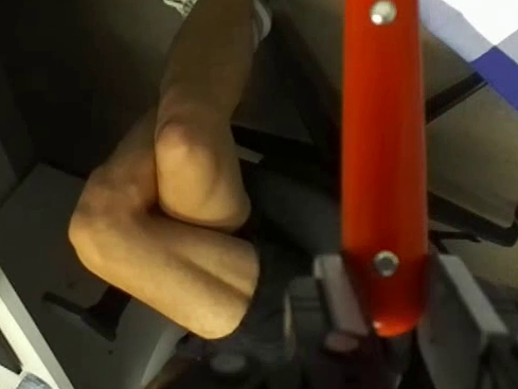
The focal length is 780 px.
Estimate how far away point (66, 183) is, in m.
2.608
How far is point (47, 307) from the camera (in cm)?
151.4
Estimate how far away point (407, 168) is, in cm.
16.4
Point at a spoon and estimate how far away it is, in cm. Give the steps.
Pixel: (382, 89)
Edges: (342, 89), (423, 87)
Size in the image = √((423 - 342)² + (89 - 87)²) = 81 px
Physical size ≈ 1.7 cm
Distance from the camera = focal length × physical size / size in the image = 780 × 1.7 / 81 = 16.4 cm
